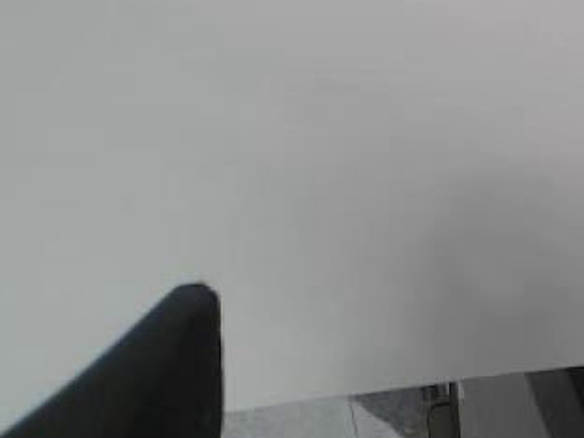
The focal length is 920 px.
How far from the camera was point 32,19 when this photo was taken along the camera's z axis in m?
0.326

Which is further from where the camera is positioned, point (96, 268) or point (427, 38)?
point (96, 268)

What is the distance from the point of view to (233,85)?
0.325 meters

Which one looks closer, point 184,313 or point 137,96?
point 184,313

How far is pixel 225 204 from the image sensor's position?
336 mm

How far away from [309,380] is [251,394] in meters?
0.022

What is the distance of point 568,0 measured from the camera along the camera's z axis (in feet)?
1.001

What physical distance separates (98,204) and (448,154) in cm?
12.6

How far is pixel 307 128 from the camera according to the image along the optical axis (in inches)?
12.82

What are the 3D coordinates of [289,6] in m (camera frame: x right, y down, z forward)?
(-0.001, -0.073, 0.316)

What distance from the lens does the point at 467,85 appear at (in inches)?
12.44

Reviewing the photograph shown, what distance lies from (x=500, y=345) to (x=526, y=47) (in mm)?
109

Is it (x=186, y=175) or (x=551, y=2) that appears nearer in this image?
(x=551, y=2)

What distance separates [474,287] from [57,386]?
156 millimetres

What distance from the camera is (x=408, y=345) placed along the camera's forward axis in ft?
1.124

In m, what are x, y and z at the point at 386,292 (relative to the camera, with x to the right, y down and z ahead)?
(0.034, 0.027, 0.338)

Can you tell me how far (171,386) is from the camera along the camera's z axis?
0.338 feet

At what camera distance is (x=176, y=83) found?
12.85 inches

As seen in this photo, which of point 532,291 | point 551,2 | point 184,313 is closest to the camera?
point 184,313

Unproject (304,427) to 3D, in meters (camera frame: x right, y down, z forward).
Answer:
(0.018, 0.259, 1.202)

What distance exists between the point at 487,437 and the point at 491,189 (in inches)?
24.69

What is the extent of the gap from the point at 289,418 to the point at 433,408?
0.206m

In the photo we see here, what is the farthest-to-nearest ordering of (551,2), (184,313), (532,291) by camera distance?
(532,291)
(551,2)
(184,313)
